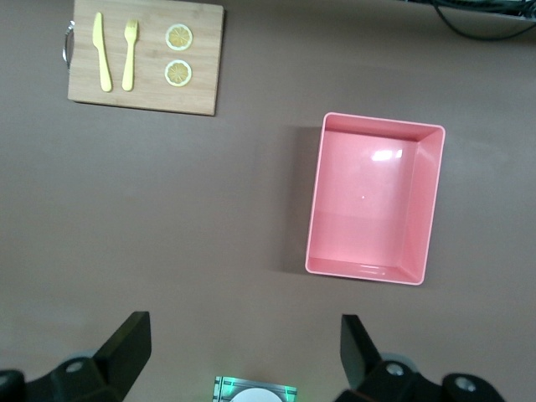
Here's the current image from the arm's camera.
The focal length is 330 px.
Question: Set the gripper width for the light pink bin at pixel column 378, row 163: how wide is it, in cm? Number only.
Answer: 24.9

